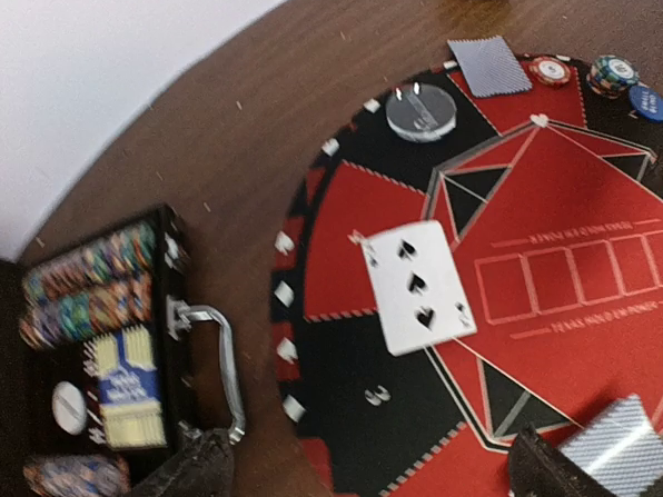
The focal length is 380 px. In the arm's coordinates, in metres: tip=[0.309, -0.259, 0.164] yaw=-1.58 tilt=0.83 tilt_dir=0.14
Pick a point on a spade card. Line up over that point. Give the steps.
Spade card: pixel (424, 308)
Going straight down, the gripper lands at: (409, 427)
Error right in the picture ~ 0.012 m
Error up in the picture ~ 0.079 m
Picture right, in the arm's axes = (cos(yaw), sin(yaw)) = (cos(-1.58), sin(-1.58)) = (-0.009, -1.000)
Picture up, in the arm's axes = (-sin(yaw), cos(yaw)) = (1.000, -0.009)
Move = error right * picture right + error up * picture up = 0.012 * (-0.009, -1.000) + 0.079 * (1.000, -0.009) = (0.079, -0.013) m
New position = tip + move = (0.309, -0.259) + (0.079, -0.013) = (0.388, -0.272) m
Length of the move = sqrt(0.079**2 + (-0.013)**2) = 0.080 m
Lined up to begin with (within 0.02 m)? 0.080 >= 0.02, so no
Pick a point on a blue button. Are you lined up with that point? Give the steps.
Blue button: pixel (646, 101)
Going straight down, the gripper lands at: (409, 427)
Error right in the picture ~ 0.261 m
Error up in the picture ~ 0.274 m
Picture right, in the arm's axes = (cos(yaw), sin(yaw)) = (cos(-1.58), sin(-1.58)) = (-0.009, -1.000)
Picture up, in the arm's axes = (-sin(yaw), cos(yaw)) = (1.000, -0.009)
Move = error right * picture right + error up * picture up = 0.261 * (-0.009, -1.000) + 0.274 * (1.000, -0.009) = (0.272, -0.263) m
New position = tip + move = (0.309, -0.259) + (0.272, -0.263) = (0.581, -0.522) m
Length of the move = sqrt(0.272**2 + (-0.263)**2) = 0.378 m
Lined up (within 0.02 m)? 0.378 >= 0.02, so no
